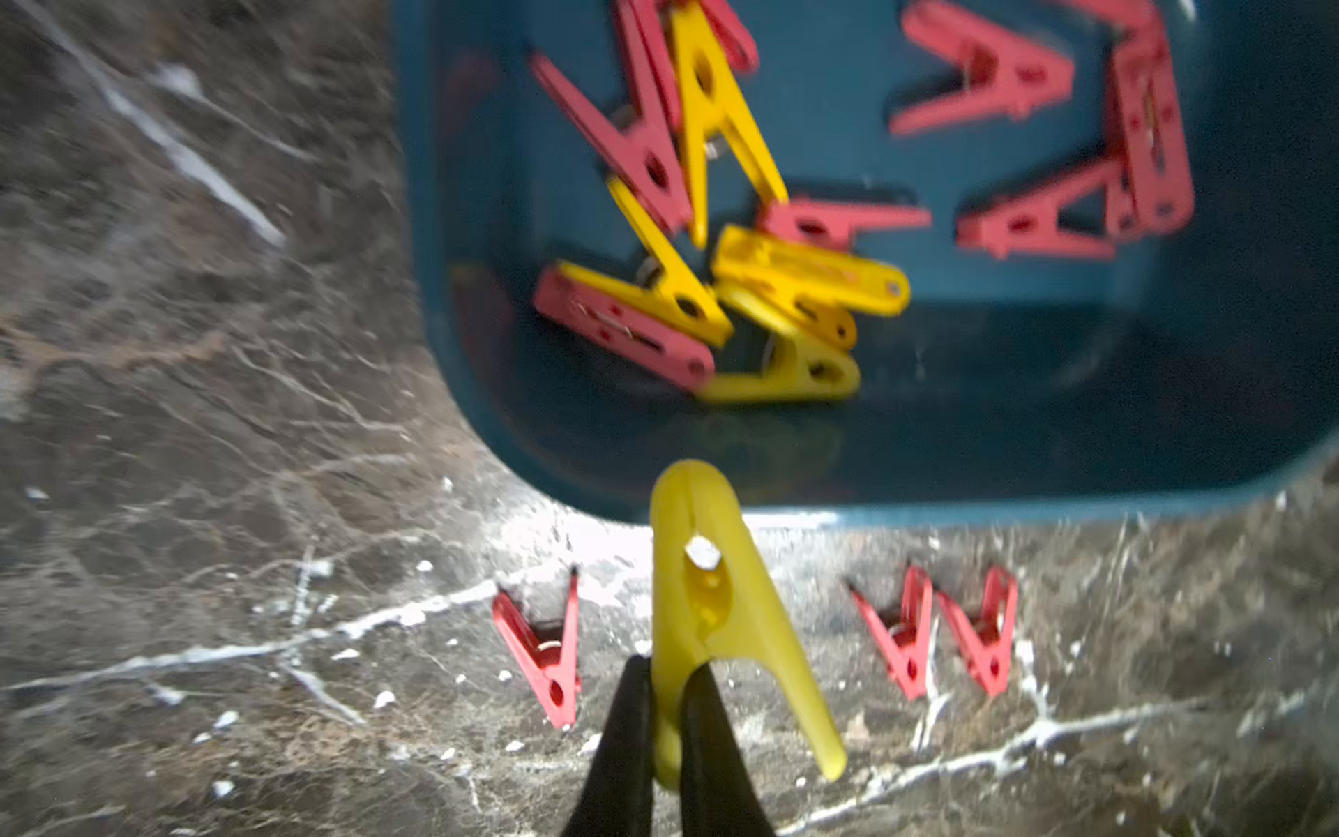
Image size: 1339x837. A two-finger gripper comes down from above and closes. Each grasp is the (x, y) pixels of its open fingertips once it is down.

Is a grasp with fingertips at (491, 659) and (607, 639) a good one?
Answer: Yes

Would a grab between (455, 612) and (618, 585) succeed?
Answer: Yes

